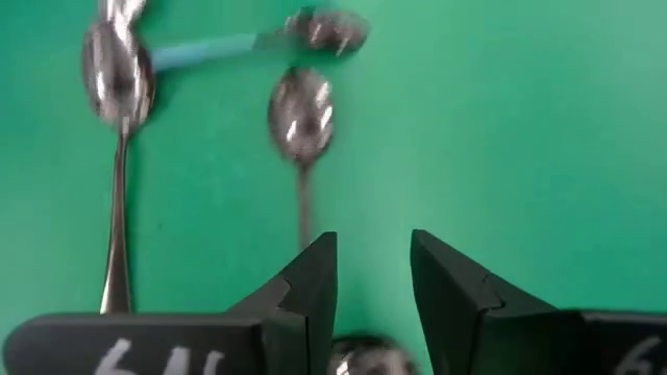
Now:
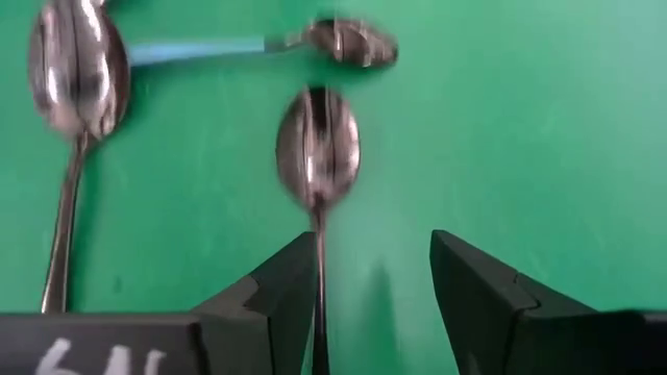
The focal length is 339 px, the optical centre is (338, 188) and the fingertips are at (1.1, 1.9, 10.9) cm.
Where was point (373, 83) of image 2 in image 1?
[345, 65]
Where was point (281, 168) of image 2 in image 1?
[272, 135]
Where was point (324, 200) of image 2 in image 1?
[305, 158]
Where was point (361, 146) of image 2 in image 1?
[335, 114]
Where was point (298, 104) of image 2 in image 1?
[282, 85]
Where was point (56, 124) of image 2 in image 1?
[105, 117]
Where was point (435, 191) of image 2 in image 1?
[396, 150]
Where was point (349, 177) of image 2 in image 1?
[325, 140]
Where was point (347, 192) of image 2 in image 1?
[323, 150]
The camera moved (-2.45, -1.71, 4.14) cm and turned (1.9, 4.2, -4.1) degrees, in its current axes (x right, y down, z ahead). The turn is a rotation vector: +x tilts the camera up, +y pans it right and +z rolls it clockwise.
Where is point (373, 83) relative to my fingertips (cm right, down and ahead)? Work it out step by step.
Match in image 1: (345, 65)
Lens distortion: small
With the camera's turn undone = (345, 65) rotated by (-1.9, -4.2, 4.1) degrees = (329, 77)
Parallax in x = 329 - 373 = -44 px
Pixels from centre = 329 - 338 = -9 px
Depth = (focal length × move right - pixels from centre × move ahead) / parallax = (339 × (-2.45) - (-9) × 4.14) / (-44) = (-830.55 - (-37.26)) / (-44) = -793.29 / (-44) = 18.0 cm
Right of the camera = (x - centre x) × depth / focal length = (373 - 338) × 18.0 / 339 = 1.9 cm
Down from the camera = (y - centre y) × depth / focal length = (83 - 188) × 18.0 / 339 = -5.6 cm
From the fingertips = (right, down, depth) - fingertips = (1.9, -5.6, 18.0) - (1.1, 1.9, 10.9) = (0.8, -7.5, 7.1) cm
If I closed now, would that point be between the fingertips? no
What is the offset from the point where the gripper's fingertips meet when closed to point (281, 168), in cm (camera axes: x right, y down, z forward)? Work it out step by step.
Match in image 1: (272, 135)
Lens distortion: small
With the camera's turn undone = (272, 135) rotated by (-1.9, -4.2, 4.1) degrees = (250, 140)
Parallax in x = 250 - 281 = -31 px
Pixels from centre = 250 - 338 = -88 px
Depth = (focal length × move right - pixels from centre × move ahead) / parallax = (339 × (-2.45) - (-88) × 4.14) / (-31) = (-830.55 - (-364.32)) / (-31) = -466.23 / (-31) = 15.0 cm
Right of the camera = (x - centre x) × depth / focal length = (281 - 338) × 15.0 / 339 = -2.5 cm
Down from the camera = (y - centre y) × depth / focal length = (168 - 188) × 15.0 / 339 = -0.9 cm
From the fingertips = (right, down, depth) - fingertips = (-2.5, -0.9, 15.0) - (1.1, 1.9, 10.9) = (-3.6, -2.8, 4.1) cm
If I closed now, would that point be between the fingertips? no
